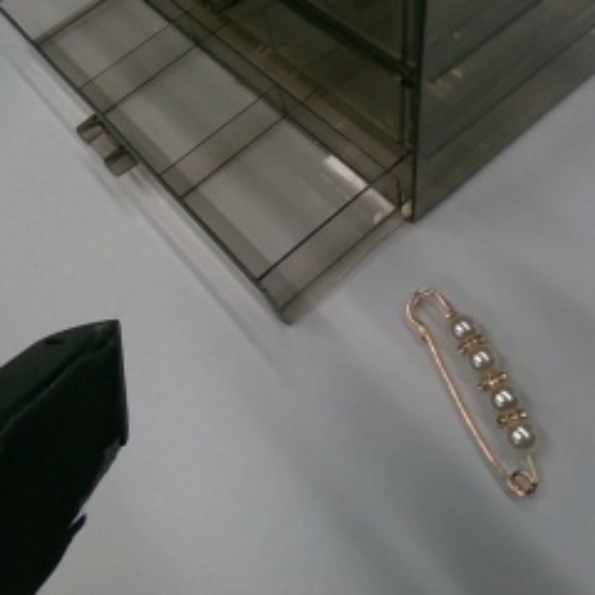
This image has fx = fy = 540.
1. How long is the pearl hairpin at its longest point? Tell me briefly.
Estimated 8 cm.
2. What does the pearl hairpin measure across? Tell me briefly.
Close to 2 cm.
